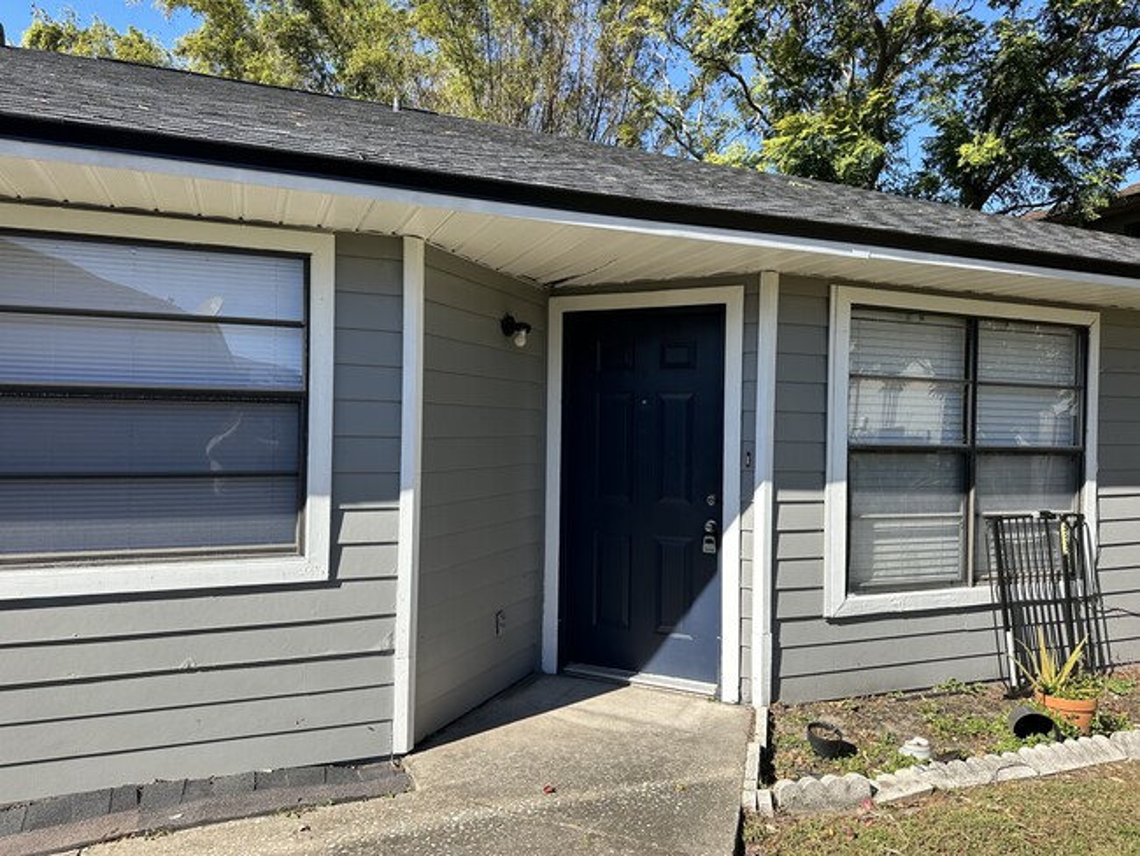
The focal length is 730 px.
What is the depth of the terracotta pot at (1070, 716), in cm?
358.6
